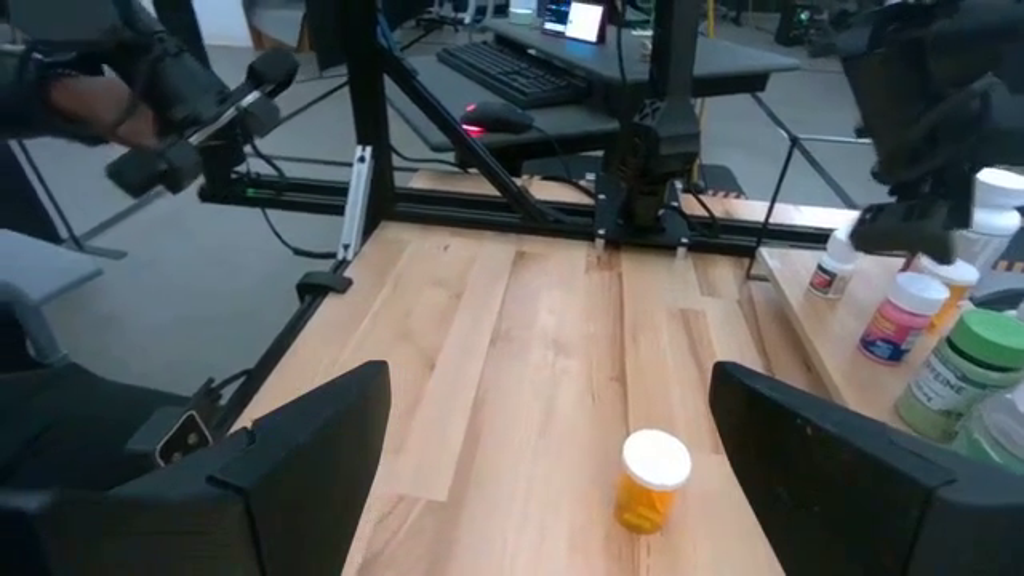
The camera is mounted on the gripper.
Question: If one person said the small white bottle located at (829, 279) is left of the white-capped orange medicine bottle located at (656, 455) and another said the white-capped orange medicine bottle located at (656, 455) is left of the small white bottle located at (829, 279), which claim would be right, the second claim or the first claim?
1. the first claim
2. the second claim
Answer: 2

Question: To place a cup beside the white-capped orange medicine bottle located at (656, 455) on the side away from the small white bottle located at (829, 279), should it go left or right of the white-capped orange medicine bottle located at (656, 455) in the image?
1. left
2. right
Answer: 1

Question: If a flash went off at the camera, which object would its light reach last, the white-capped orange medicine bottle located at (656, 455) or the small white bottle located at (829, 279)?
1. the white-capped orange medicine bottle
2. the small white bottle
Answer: 2

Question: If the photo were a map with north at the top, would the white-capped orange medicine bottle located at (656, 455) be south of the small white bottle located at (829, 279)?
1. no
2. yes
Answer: 2

